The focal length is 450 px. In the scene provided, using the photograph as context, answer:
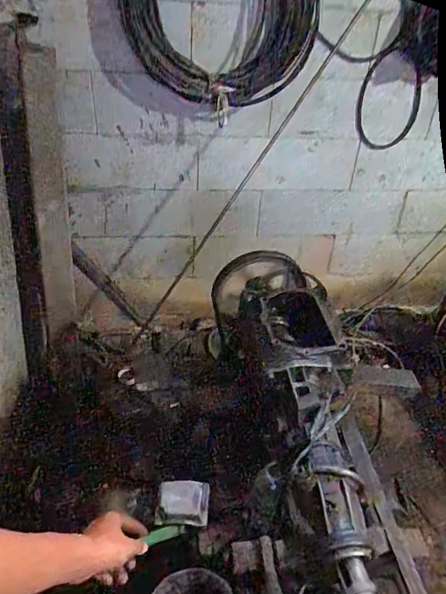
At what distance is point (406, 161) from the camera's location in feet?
5.32

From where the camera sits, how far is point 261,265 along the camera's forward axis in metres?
1.01

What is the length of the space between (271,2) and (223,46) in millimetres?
167

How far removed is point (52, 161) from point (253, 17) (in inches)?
28.90

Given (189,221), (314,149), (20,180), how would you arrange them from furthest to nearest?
(189,221) > (314,149) > (20,180)

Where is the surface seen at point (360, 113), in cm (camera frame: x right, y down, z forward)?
(45.5, -60.9, 148.8)

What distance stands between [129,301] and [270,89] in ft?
3.07

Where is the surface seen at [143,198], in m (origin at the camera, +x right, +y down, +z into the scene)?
(-0.281, -0.350, 1.592)

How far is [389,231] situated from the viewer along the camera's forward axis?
1.81 metres

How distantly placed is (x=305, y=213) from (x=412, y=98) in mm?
511

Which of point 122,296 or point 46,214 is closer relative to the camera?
point 46,214

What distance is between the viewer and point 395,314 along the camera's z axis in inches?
80.77

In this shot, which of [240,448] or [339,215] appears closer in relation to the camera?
[240,448]

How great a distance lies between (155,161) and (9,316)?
0.68 metres

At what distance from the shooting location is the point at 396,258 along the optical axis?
1891 millimetres

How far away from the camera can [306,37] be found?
1.23 metres

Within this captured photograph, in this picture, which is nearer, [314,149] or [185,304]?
[314,149]

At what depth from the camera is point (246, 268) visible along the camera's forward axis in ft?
3.33

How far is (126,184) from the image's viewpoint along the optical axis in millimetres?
1546

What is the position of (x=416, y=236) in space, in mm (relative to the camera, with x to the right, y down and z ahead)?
(791, -249, 1833)

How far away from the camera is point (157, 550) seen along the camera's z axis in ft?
2.25

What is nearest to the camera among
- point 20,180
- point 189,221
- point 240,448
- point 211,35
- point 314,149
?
point 240,448

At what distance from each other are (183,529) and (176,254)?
1.18 m
